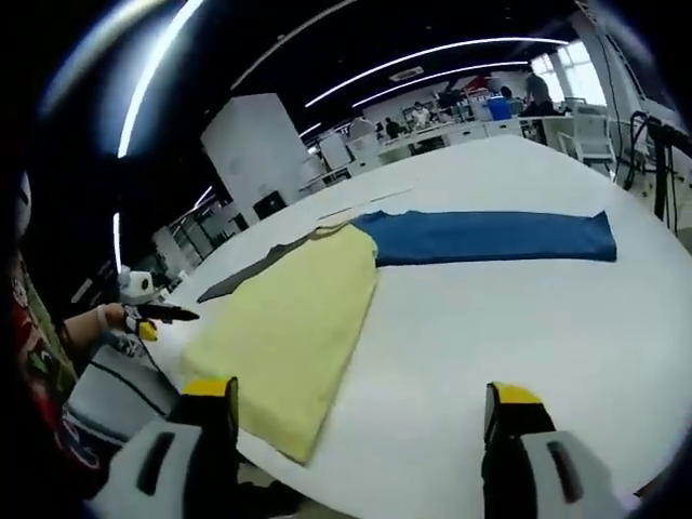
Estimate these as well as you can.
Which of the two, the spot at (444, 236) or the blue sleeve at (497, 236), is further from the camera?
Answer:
spot at (444, 236)
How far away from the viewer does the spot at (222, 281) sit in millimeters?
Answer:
635
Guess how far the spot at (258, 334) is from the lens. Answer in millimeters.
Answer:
275
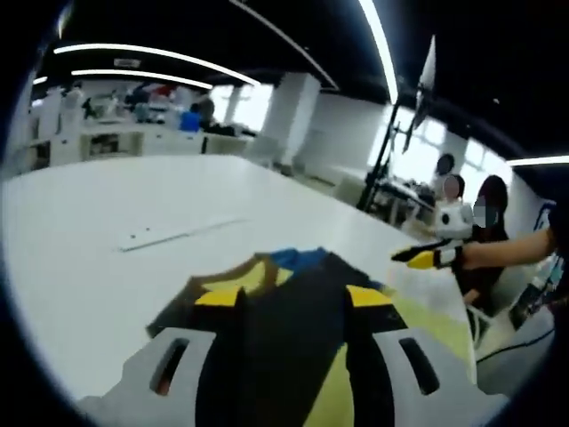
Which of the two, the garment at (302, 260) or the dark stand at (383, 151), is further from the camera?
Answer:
dark stand
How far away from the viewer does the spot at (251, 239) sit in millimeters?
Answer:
338
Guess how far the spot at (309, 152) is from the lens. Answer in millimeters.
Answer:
4724
